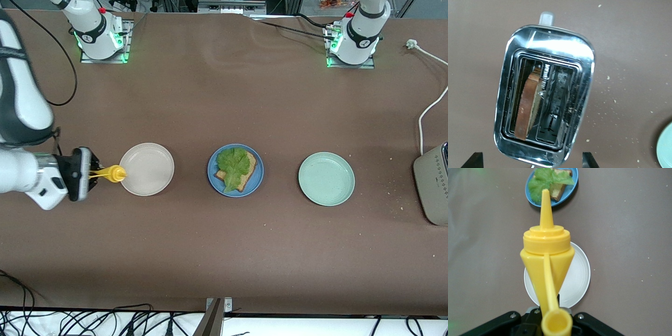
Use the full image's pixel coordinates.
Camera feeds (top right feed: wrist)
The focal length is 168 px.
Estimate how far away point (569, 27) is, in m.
0.426
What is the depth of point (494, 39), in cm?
45.9
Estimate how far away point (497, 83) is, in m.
0.483
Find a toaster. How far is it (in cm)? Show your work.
Location: (544, 101)
Edges: (529, 162), (556, 27)
Apparent size = √((556 - 529)² + (162 - 27)²) = 138 px
Actual size ≈ 24.2 cm
Depth = focal length · actual size / apparent size = 168 · 24.2 / 138 = 29.5 cm
